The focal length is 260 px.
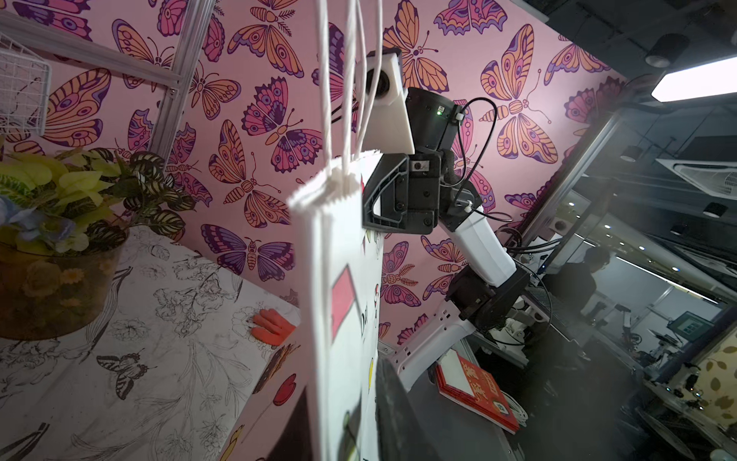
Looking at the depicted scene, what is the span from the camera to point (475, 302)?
18.32 inches

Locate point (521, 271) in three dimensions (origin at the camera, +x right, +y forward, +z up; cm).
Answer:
(27.8, 43.6, -7.2)

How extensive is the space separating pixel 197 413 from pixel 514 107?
0.910 meters

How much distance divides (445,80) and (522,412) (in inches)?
39.60

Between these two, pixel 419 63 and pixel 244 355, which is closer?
pixel 244 355

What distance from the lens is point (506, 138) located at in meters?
0.671

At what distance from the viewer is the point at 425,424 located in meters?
0.654

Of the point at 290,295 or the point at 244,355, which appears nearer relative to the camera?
the point at 244,355

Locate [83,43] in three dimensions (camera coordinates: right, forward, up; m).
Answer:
(-0.481, 0.455, 0.301)

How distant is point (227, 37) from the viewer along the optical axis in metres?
0.653

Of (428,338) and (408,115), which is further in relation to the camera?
(428,338)

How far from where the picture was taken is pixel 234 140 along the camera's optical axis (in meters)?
0.716

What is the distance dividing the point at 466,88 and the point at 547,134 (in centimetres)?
23.6

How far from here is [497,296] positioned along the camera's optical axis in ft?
1.444

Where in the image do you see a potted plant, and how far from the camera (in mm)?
(60,239), 362 mm

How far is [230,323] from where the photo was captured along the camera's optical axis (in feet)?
2.040

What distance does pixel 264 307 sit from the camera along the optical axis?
719 millimetres

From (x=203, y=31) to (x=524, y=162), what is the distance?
878 millimetres
